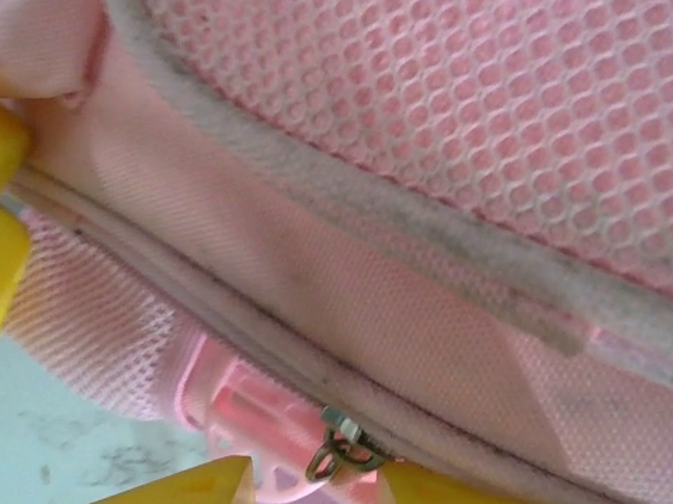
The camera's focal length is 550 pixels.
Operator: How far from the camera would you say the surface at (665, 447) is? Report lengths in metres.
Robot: 0.065
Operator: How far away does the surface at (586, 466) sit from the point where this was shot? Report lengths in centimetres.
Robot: 6.9
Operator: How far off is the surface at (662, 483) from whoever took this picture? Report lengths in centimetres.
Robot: 6.5
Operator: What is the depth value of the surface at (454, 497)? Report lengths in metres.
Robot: 0.075
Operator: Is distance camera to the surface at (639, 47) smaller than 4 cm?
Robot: Nope.
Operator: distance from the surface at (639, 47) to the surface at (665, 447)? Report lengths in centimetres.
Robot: 4.8
